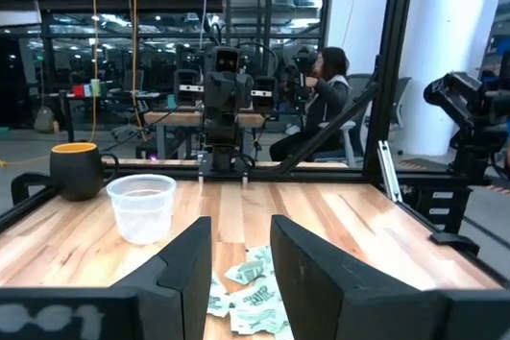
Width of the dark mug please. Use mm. Just about 100 mm.
